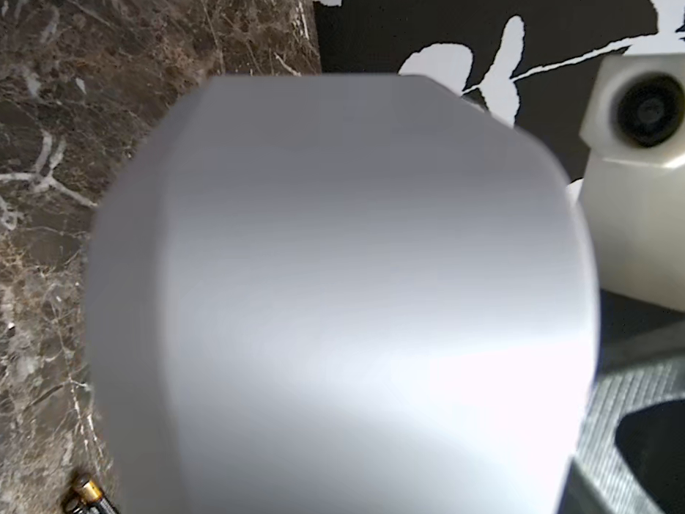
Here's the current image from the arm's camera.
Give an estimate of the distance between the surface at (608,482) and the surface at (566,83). Roughly 56.7 cm.
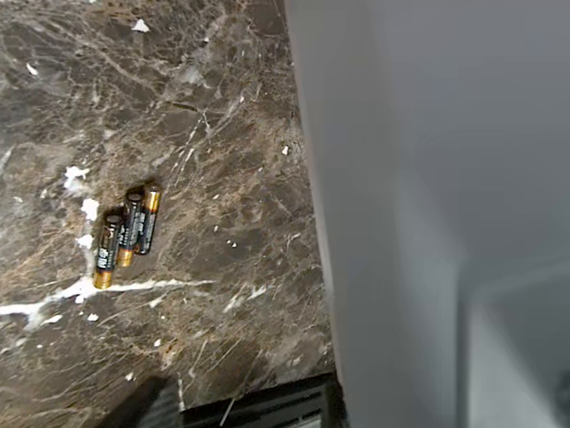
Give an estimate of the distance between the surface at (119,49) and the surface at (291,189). Roughly 18.4 cm.
